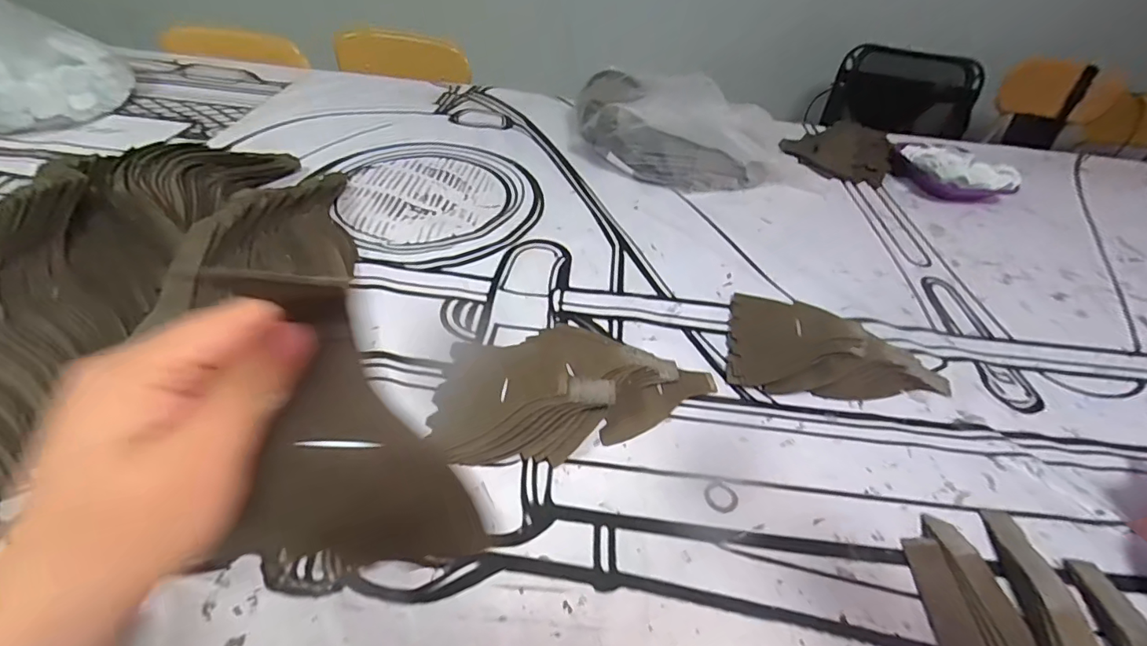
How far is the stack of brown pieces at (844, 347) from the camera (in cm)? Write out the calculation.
Endpoints: (727, 352), (949, 383)
Actual size ≈ 26.9 cm
Apparent size = sqrt((949 - 727)^2 + (383 - 352)^2) = 224 px
Focal length ≈ 490 px
Distance from the camera = focal length * actual size / apparent size = 490 * 26.9 / 224 = 58.8 cm
